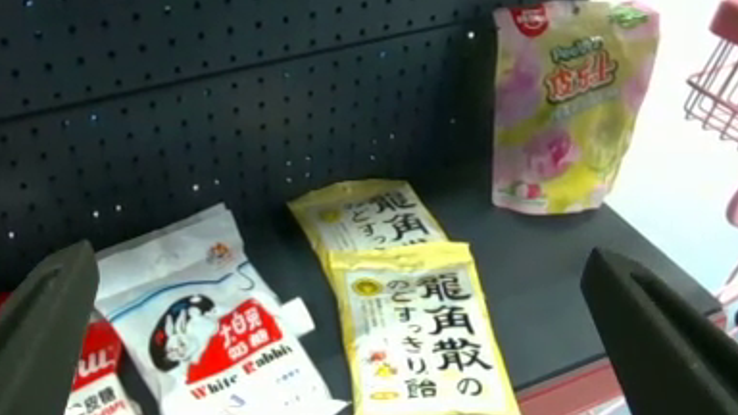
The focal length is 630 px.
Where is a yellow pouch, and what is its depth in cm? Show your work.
Position in the image: (427, 369)
Endpoints: (347, 346), (490, 327)
Size in the image = sqrt((490 - 347)**2 + (346 - 327)**2) = 144 px
Actual size ~ 12.1 cm
Distance = focal length * actual size / size in the image = 630 * 12.1 / 144 = 52.9 cm
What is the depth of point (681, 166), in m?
1.610
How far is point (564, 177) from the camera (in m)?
0.630
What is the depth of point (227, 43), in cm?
52.4
